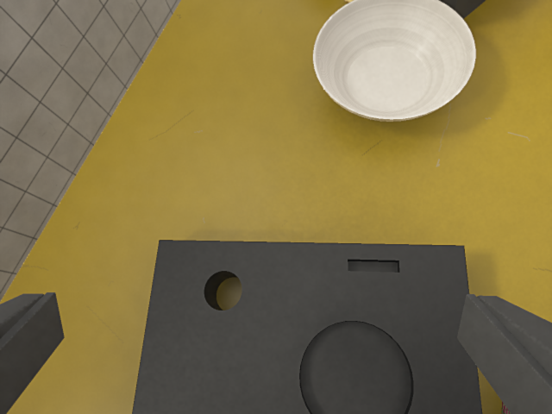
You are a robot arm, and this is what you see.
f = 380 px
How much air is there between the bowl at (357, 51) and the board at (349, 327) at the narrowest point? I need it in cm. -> 6.0
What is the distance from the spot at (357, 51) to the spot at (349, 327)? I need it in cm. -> 15.4
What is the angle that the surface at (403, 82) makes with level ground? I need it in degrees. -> 0
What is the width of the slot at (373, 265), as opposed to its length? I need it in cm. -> 0.5
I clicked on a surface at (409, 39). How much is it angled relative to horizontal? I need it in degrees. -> 41
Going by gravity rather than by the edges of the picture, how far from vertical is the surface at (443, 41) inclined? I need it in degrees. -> 42
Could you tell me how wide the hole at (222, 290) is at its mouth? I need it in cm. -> 1.8
